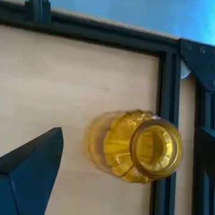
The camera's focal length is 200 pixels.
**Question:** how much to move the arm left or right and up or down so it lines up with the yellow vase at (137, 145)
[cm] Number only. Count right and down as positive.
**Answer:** (0.7, 1.1)

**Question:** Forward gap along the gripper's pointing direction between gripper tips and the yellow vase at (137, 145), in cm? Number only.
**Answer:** 1.2

